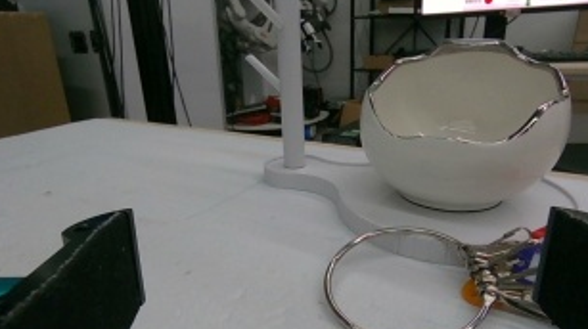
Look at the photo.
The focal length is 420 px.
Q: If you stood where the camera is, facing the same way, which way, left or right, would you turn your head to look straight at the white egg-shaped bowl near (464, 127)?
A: right
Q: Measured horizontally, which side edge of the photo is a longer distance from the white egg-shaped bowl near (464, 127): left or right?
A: left
